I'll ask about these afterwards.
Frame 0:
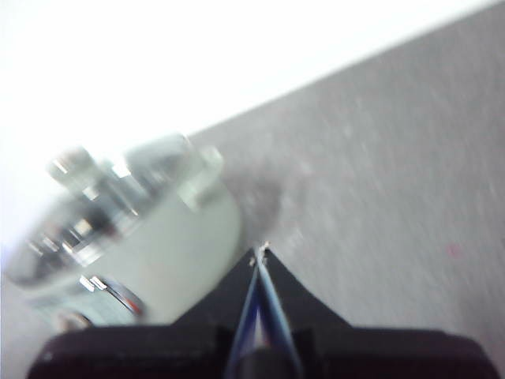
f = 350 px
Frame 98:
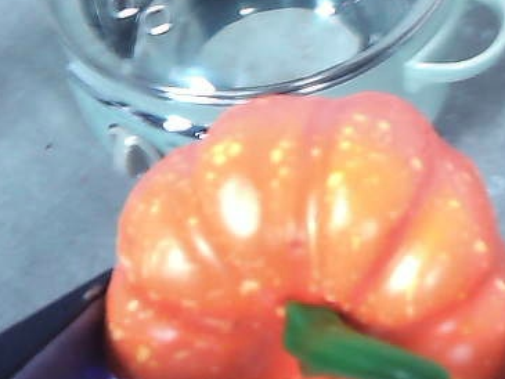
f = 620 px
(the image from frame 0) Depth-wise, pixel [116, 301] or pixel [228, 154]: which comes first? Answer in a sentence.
From the camera's viewpoint, the closer of pixel [116, 301] and pixel [228, 154] is pixel [116, 301].

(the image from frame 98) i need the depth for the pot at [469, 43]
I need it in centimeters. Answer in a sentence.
The distance between the lens and the pot at [469, 43] is 46.4 cm.

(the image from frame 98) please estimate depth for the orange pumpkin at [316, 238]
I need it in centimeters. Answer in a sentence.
The orange pumpkin at [316, 238] sits 9.6 cm from the camera.

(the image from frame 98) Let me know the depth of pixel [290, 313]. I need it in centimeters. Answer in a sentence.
Pixel [290, 313] sits 9.6 cm from the camera.

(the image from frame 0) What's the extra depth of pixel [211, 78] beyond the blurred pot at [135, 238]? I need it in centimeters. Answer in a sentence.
Seen from the camera, pixel [211, 78] lies further off than the blurred pot at [135, 238] by about 49.2 cm.

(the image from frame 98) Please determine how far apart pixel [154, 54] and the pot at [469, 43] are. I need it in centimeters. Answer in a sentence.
Between pixel [154, 54] and the pot at [469, 43], the distance is 23.7 cm.

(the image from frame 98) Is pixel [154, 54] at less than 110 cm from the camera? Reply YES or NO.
YES

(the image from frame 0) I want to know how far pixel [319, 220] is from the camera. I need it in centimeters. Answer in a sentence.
The camera depth at pixel [319, 220] is 41.5 cm.

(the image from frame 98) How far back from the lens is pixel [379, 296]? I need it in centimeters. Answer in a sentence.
From the lens, pixel [379, 296] is about 9.5 cm away.

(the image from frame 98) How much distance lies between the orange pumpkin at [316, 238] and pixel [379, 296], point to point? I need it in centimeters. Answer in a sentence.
Measured point to point, the orange pumpkin at [316, 238] and pixel [379, 296] are 1.3 cm apart.

